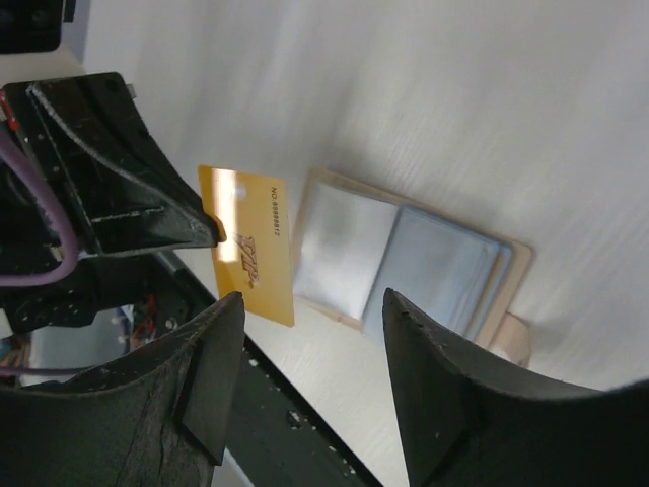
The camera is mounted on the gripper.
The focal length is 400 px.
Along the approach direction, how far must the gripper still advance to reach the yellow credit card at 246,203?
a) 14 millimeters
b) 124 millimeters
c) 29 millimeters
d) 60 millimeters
d
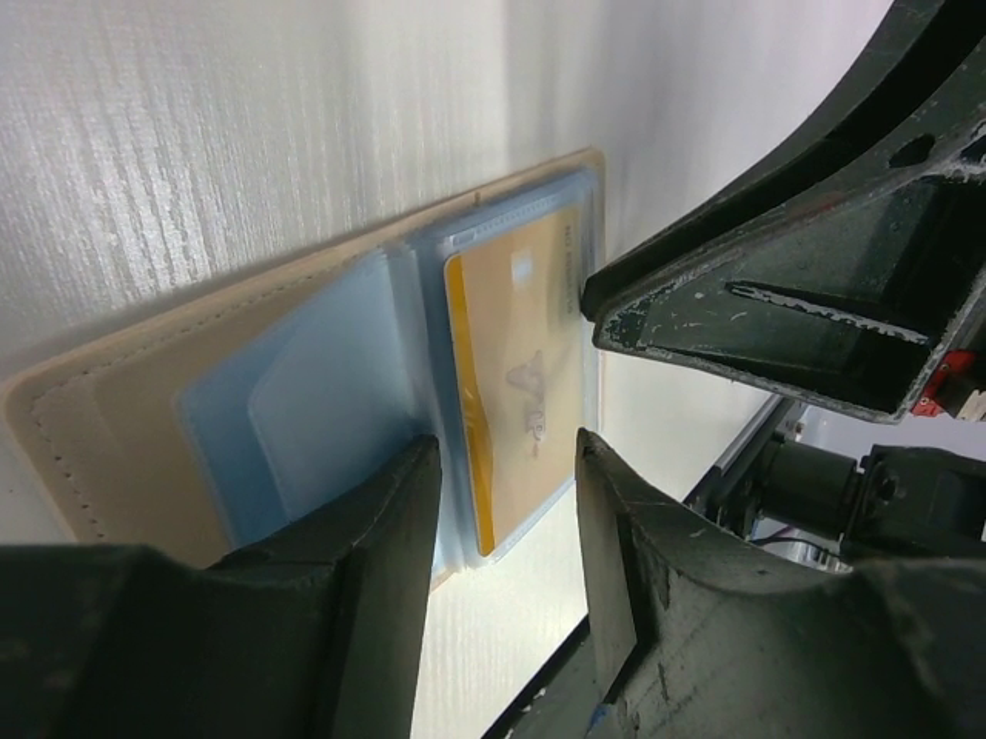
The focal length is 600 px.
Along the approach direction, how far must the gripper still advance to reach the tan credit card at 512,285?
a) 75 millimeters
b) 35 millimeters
b
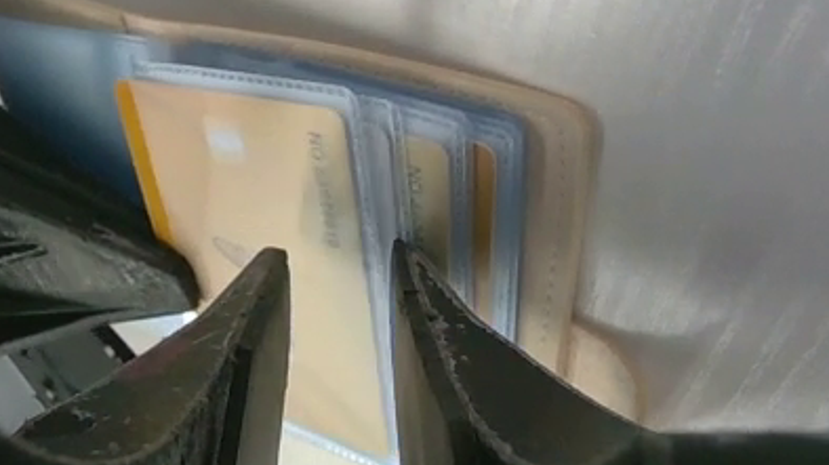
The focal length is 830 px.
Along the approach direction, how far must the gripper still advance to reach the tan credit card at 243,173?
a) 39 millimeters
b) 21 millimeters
b
